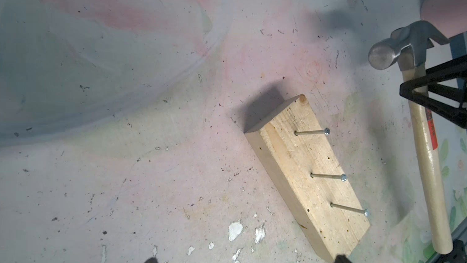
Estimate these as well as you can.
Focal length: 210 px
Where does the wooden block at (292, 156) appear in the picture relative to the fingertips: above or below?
The wooden block at (292, 156) appears above the fingertips in the picture.
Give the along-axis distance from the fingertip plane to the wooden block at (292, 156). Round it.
Around 15 cm forward.
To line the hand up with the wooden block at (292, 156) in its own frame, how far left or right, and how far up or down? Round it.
The gripper should go 5 cm right and 4 cm down.
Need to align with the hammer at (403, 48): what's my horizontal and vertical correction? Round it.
Jog 18 cm right and 7 cm up.
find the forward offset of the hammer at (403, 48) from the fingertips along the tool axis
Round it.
Estimated 19 cm.
